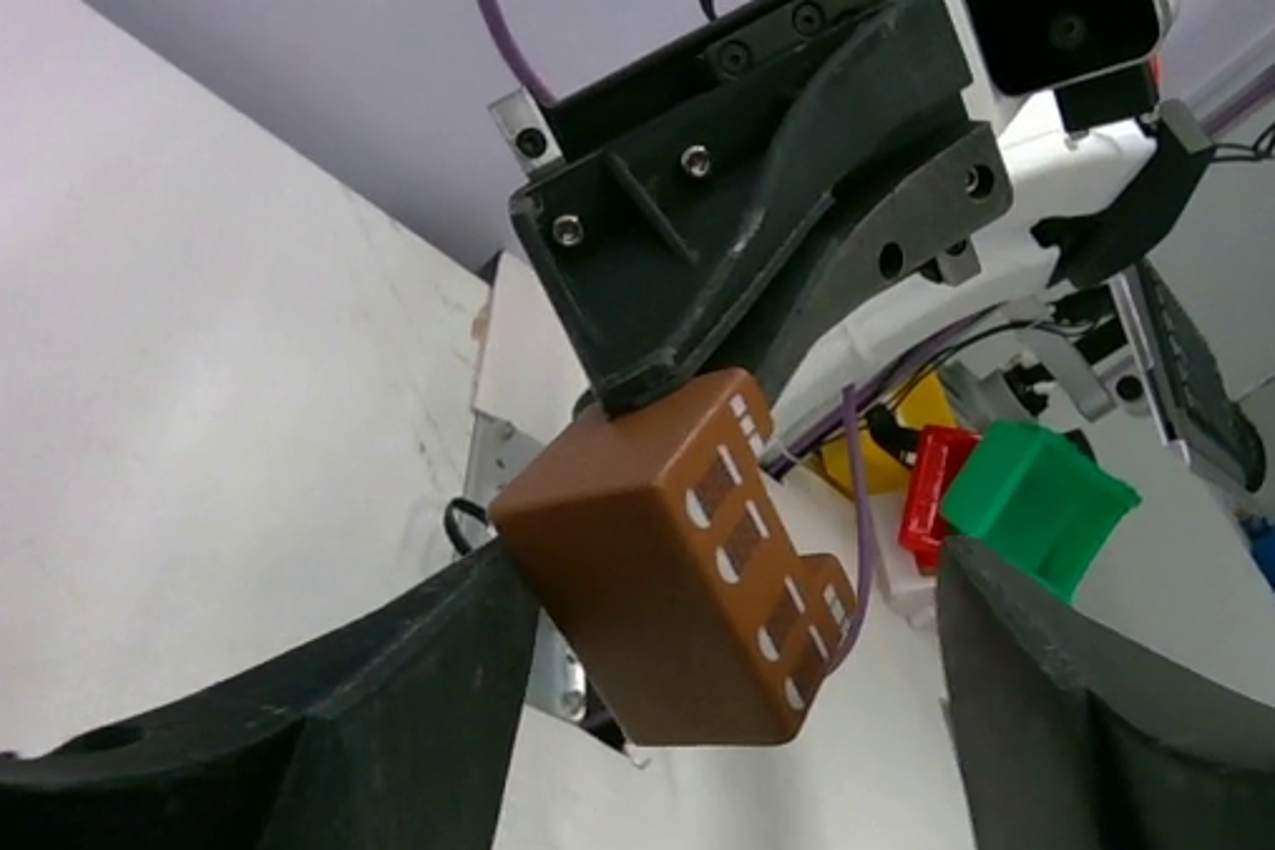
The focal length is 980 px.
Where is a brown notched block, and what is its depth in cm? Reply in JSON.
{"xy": [647, 536], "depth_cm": 12.8}
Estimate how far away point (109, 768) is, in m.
0.062
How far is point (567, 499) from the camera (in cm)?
13.0
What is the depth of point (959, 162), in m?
0.223
